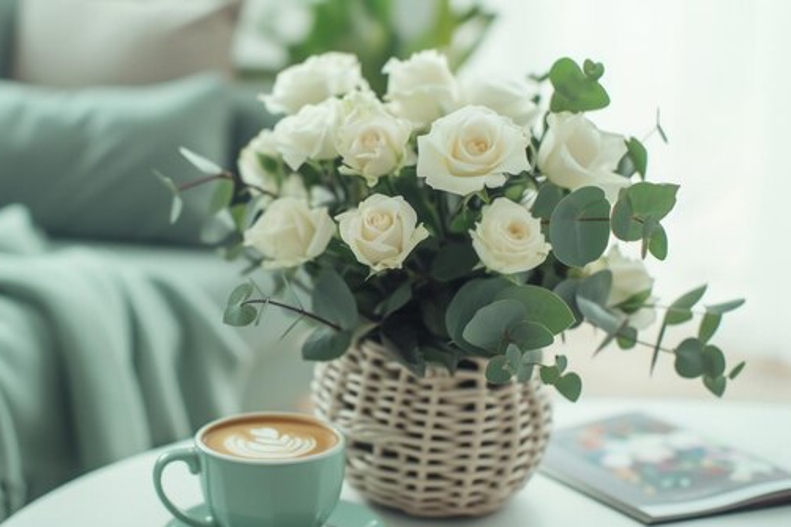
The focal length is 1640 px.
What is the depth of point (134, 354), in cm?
173.6
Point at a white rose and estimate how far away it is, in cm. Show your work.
Location: (471, 150)
Endpoints: (417, 161), (529, 139)
Size in the image = √((529 - 417)² + (161 - 139)²) = 114 px
Physical size ≈ 6.9 cm
Depth = focal length × physical size / size in the image = 1640 × 6.9 / 114 = 99.3 cm
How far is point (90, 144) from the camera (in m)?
2.01
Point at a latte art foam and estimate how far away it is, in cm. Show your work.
Location: (270, 437)
Endpoints: (201, 439), (337, 437)
Size in the image = √((337 - 201)² + (439 - 437)²) = 136 px
Physical size ≈ 8.7 cm
Depth = focal length × physical size / size in the image = 1640 × 8.7 / 136 = 104.9 cm
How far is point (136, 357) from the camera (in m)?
1.73
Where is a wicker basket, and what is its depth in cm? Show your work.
Location: (431, 433)
Endpoints: (314, 398), (539, 461)
Size in the image = √((539 - 314)² + (461 - 398)²) = 234 px
Physical size ≈ 15.5 cm
Depth = focal length × physical size / size in the image = 1640 × 15.5 / 234 = 108.6 cm
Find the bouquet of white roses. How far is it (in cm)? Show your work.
Location: (457, 221)
Endpoints: (187, 155), (741, 302)
Size in the image = √((741 - 187)² + (302 - 155)²) = 573 px
Physical size ≈ 36.8 cm
Depth = focal length × physical size / size in the image = 1640 × 36.8 / 573 = 105.3 cm
